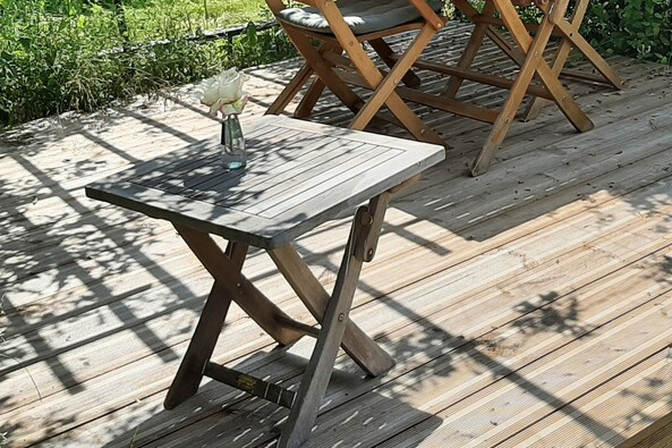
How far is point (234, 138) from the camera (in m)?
2.379
